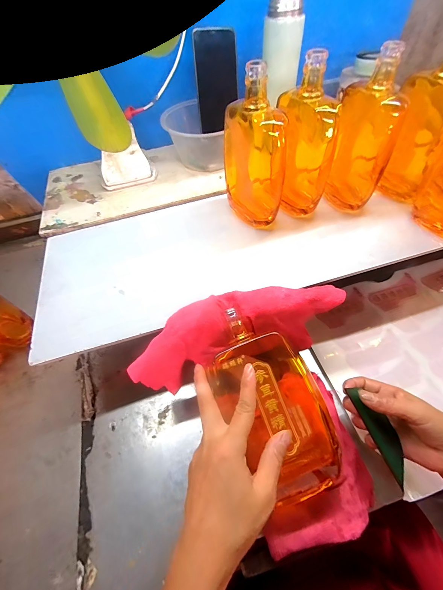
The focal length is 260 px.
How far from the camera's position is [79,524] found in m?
0.31

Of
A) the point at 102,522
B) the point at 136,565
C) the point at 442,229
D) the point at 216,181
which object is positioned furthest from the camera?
the point at 216,181

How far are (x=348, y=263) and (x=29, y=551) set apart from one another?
0.56 m

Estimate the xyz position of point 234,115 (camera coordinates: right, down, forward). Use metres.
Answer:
(0.017, -0.236, 0.337)

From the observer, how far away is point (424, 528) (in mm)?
382

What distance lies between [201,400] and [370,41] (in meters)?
0.80

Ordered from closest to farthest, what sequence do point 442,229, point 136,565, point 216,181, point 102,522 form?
point 136,565, point 102,522, point 442,229, point 216,181

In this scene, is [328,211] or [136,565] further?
[328,211]

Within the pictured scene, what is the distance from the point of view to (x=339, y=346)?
16.24 inches

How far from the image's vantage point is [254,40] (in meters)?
0.49

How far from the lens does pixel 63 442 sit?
366 millimetres

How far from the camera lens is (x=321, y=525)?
10.05 inches

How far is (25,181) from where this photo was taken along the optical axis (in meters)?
0.56

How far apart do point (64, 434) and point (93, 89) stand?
0.49 m

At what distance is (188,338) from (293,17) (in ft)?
1.65

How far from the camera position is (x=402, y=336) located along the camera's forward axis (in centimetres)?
41.8

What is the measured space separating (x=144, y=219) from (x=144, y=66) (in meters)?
0.33

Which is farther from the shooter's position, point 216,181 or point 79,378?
point 216,181

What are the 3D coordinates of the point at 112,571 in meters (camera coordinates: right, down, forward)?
(-0.120, 0.305, 0.284)

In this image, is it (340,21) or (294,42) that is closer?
(294,42)

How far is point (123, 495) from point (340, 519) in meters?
0.26

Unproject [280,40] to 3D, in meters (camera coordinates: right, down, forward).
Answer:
(0.094, -0.405, 0.408)

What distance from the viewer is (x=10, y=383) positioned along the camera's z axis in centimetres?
42.5
